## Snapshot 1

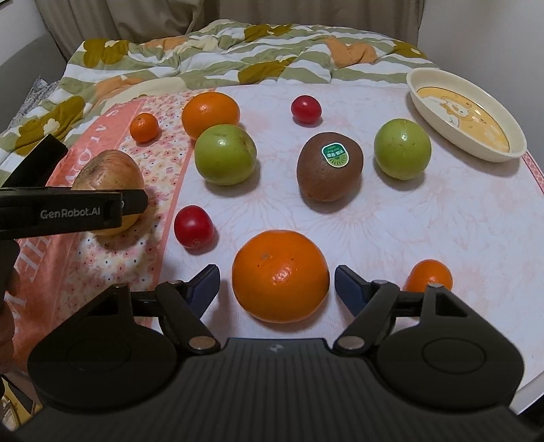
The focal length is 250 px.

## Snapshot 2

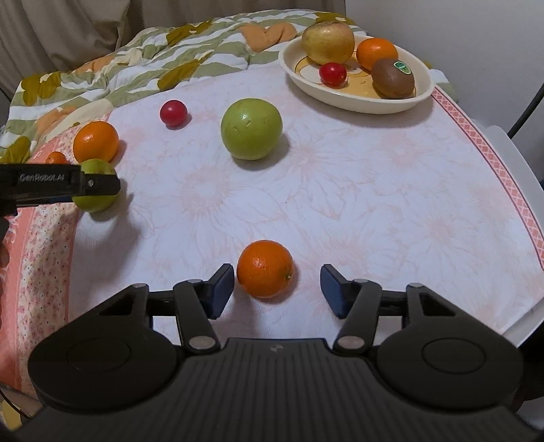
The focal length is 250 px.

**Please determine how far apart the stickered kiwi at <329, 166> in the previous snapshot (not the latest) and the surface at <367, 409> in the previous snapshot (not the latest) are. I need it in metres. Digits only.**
0.163

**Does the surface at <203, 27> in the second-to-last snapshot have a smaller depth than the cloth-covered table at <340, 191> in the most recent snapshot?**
No

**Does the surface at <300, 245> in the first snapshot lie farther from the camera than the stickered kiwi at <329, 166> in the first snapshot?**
No

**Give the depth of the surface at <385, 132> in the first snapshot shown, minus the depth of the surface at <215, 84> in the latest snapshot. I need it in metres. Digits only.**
-0.109

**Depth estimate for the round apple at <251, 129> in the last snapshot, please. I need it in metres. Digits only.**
0.196

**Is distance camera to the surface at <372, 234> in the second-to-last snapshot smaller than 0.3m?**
Yes

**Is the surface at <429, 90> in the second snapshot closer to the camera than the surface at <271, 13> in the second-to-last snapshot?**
Yes

